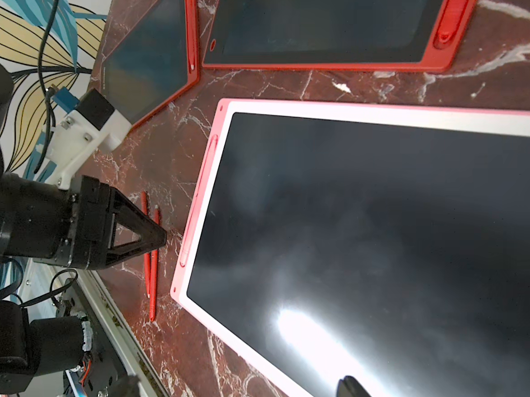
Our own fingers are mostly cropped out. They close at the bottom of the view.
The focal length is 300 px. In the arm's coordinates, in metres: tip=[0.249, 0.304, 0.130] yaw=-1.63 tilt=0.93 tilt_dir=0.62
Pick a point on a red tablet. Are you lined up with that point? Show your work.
Red tablet: at (151, 69)
Spot straight below the gripper: (362, 343)
Gap right in the image: about -0.235 m
Gap up in the image: about 0.279 m
Image right, in the arm's axes = (cos(yaw), sin(yaw)) = (cos(-1.63), sin(-1.63)) = (-0.059, -0.998)
Image up, in the arm's axes = (-sin(yaw), cos(yaw)) = (0.998, -0.059)
Move = gap right * image right + gap up * image up = -0.235 * (-0.059, -0.998) + 0.279 * (0.998, -0.059) = (0.292, 0.218) m
Target = tip + move = (0.249, 0.304) + (0.292, 0.218) = (0.541, 0.522) m
Distance to move = sqrt(0.292^2 + 0.218^2) = 0.364 m
Lined up (within 0.02 m)? 0.364 >= 0.02, so no
